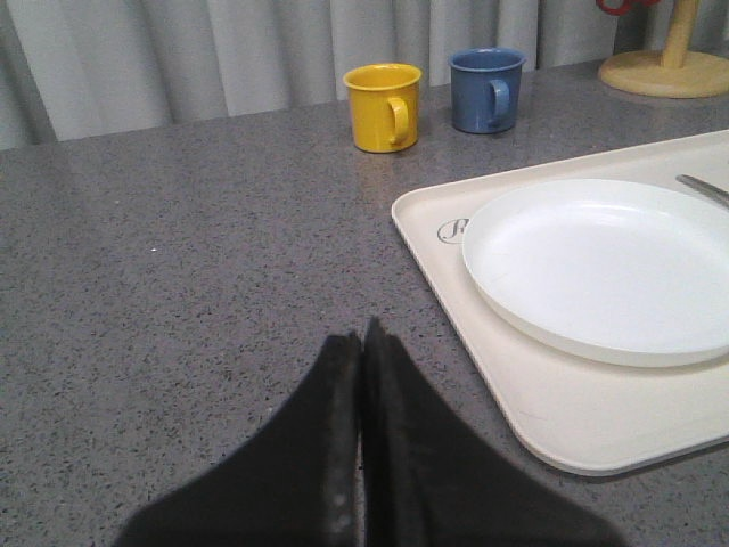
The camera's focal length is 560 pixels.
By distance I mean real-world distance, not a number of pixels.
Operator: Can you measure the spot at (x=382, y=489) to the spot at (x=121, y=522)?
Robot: Roughly 0.220 m in a straight line.
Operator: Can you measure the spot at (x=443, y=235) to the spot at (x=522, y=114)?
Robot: Roughly 0.273 m in a straight line.
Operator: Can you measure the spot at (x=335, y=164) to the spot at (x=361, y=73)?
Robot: Roughly 0.101 m in a straight line.
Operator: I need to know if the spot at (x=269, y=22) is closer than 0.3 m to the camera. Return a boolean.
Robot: False
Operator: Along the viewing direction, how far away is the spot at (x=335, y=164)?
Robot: Maybe 0.553 m.
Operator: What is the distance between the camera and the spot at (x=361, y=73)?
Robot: The camera is 0.573 m from the spot at (x=361, y=73).
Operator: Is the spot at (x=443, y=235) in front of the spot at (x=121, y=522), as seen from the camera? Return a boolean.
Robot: False
